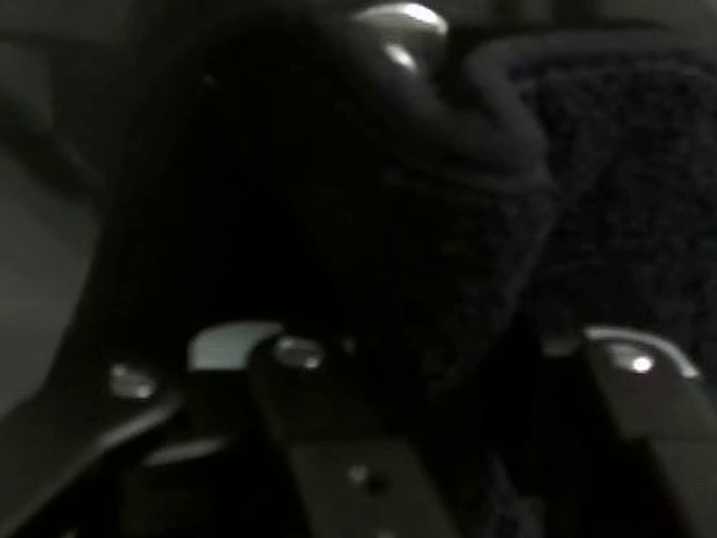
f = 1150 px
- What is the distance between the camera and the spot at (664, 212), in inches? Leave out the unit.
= 6.7
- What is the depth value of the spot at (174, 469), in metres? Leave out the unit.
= 0.119
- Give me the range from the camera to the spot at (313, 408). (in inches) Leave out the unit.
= 4.6
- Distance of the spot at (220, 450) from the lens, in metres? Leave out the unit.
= 0.120
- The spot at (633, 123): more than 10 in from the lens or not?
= nope
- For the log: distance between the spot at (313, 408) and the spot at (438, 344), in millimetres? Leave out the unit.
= 34
